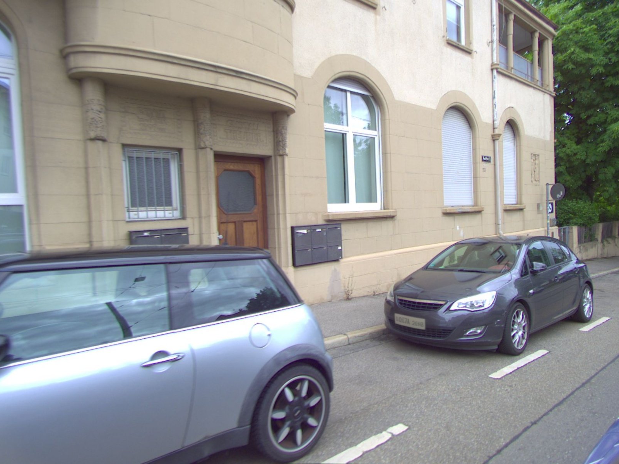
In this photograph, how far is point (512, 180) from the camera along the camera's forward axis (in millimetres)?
12622

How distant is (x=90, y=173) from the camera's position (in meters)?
4.79

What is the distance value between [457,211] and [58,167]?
8.88 meters

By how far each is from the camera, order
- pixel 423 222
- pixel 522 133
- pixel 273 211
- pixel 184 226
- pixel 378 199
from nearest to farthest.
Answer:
pixel 184 226
pixel 273 211
pixel 378 199
pixel 423 222
pixel 522 133

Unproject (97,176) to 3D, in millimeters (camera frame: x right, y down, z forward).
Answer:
(-2604, -658, 4805)

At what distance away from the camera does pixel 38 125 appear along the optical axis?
4517mm

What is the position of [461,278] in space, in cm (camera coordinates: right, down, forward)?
(195, 57, 484)

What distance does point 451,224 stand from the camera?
10.00 meters

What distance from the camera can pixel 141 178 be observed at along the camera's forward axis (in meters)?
5.40

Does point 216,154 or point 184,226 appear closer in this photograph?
point 184,226

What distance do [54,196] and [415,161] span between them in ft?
23.4

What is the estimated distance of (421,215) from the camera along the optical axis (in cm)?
917

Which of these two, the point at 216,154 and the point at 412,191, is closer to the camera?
the point at 216,154

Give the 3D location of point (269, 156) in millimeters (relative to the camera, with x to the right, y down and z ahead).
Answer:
(-692, -1254, 6629)

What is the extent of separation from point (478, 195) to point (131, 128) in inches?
369

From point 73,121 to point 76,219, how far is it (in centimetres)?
114

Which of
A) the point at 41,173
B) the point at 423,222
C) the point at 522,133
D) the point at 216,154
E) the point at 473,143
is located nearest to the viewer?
the point at 41,173

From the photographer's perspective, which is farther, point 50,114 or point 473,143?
point 473,143

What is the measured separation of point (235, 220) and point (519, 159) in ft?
35.4

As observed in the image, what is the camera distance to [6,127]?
15.8 feet

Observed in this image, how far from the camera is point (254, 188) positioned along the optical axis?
263 inches

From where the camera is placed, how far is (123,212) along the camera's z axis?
16.8 feet

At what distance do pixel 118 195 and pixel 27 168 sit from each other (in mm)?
979
